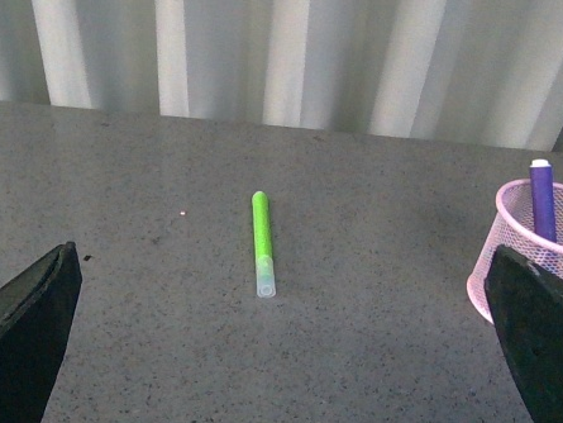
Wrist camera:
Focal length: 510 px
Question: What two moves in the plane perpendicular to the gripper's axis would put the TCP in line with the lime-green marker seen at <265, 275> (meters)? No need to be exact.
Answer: 0.02 m right, 0.23 m down.

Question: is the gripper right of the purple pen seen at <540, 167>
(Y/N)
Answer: N.

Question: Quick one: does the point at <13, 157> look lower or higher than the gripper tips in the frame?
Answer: Higher.

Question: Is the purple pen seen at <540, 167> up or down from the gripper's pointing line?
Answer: Down.

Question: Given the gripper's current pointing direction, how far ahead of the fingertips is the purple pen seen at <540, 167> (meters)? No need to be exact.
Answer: 0.26 m.

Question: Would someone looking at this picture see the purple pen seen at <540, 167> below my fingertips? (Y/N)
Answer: N.

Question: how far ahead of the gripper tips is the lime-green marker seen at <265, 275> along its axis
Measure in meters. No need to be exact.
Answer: 0.25 m.

